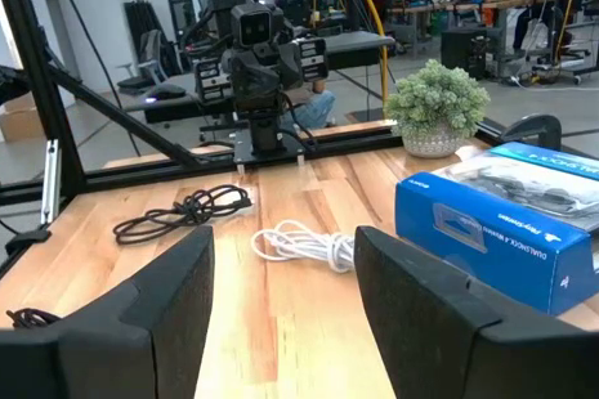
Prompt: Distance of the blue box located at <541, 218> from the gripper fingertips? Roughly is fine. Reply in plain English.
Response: The Euclidean distance from the gripper fingertips to the blue box located at <541, 218> is 33 cm.

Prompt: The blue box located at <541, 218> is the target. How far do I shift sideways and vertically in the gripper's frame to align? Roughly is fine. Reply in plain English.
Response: The alignment correction needed for the blue box located at <541, 218> in gripper coordinates is 23 cm right and 10 cm down.

